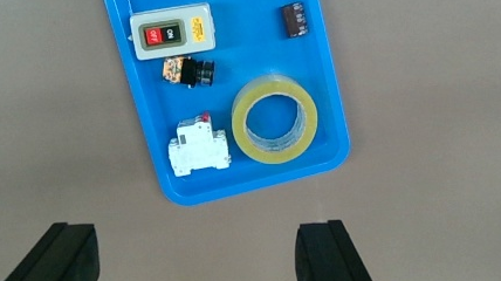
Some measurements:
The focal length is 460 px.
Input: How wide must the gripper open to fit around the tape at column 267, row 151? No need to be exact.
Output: 11 centimeters
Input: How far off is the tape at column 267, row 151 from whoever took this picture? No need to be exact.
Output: 60 centimeters
